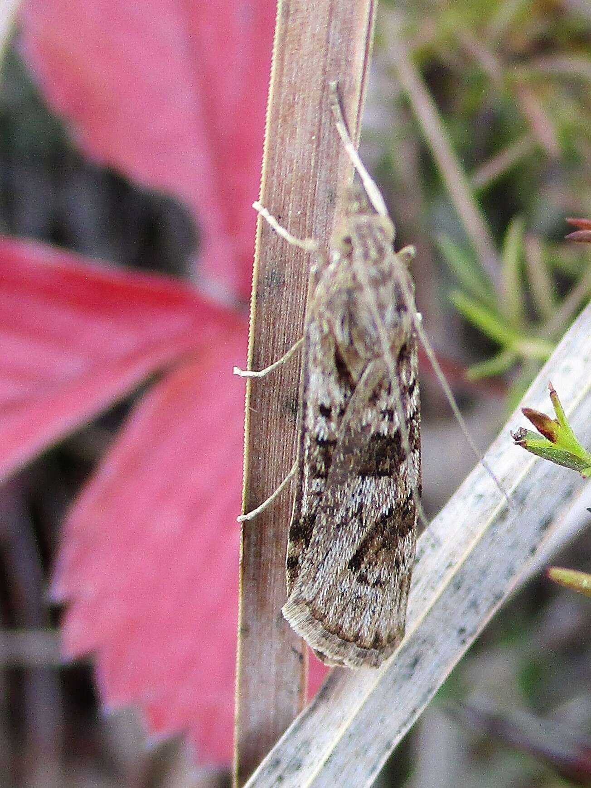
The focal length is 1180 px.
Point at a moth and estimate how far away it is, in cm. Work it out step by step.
Location: (353, 439)
Edges: (334, 89), (350, 664)
Span in the image = sqrt((350 - 334)**2 + (664 - 89)**2) = 575 px
Real span ~ 1.9 cm
Depth = focal length * real span / span in the image = 1180 * 1.9 / 575 = 3.9 cm
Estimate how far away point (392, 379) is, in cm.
3.9
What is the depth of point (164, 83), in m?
0.055
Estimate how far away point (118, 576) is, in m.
0.050
